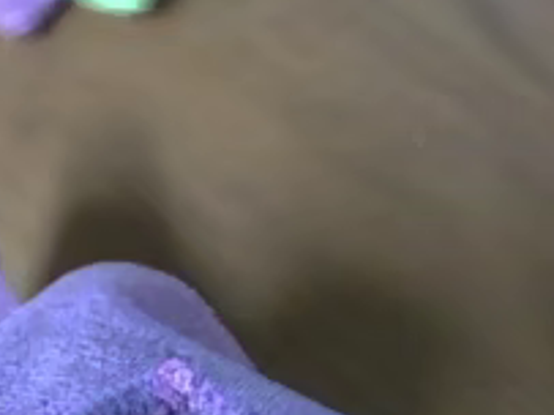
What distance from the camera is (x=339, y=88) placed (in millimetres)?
402

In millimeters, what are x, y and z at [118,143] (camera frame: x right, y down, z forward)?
(-69, -28, 382)

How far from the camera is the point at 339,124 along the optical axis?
1.302ft

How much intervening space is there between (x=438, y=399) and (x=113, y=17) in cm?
21.2

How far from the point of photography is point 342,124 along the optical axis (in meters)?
0.40

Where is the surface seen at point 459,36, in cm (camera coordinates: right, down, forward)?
(7.5, -7.3, 41.8)

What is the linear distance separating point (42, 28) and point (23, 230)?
97 millimetres

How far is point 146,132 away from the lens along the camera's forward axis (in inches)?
15.14

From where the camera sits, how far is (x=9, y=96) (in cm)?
38.2

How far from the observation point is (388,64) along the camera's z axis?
409mm

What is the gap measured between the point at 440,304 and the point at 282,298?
2.40 inches

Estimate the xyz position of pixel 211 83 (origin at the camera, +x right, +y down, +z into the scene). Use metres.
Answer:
(-0.030, -0.054, 0.397)

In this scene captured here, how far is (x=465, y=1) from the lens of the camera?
1.391 ft

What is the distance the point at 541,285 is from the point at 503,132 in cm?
6.6

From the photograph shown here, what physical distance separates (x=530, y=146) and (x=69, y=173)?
191 millimetres

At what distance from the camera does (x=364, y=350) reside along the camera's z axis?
14.39 inches

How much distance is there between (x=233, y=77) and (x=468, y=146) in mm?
101

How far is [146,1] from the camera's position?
1.334 feet
